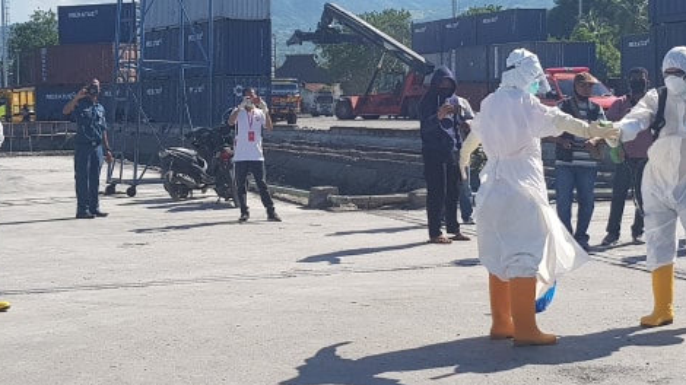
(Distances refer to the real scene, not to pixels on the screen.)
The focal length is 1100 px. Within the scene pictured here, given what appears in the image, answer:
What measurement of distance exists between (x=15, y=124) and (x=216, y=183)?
28.3 metres

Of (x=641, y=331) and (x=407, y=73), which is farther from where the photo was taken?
(x=407, y=73)

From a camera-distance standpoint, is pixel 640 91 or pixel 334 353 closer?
pixel 334 353

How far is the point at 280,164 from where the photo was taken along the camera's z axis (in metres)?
31.2

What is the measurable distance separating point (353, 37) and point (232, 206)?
2740 cm

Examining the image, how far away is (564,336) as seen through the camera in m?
7.43

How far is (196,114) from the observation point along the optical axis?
3857 centimetres

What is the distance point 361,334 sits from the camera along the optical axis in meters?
7.58

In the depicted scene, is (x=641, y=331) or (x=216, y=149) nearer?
(x=641, y=331)

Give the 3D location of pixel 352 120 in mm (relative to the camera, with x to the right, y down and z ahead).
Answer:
(471, -3586, 54508)

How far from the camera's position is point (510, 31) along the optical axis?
54.0m

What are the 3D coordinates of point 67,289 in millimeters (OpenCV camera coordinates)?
(-2423, 854, 9791)

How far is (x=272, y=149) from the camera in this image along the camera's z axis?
110 feet

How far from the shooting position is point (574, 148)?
429 inches

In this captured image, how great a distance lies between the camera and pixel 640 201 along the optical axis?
9482 millimetres

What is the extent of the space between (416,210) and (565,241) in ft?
27.6

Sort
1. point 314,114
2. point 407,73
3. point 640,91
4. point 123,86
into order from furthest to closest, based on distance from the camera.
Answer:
point 314,114
point 407,73
point 123,86
point 640,91

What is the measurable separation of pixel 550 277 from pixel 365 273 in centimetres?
339

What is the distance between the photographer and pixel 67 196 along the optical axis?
20318 mm

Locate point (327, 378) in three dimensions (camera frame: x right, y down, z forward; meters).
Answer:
(-0.09, 1.09, 6.45)

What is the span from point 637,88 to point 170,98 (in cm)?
3108

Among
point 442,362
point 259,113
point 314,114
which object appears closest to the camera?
point 442,362

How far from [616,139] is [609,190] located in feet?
32.0
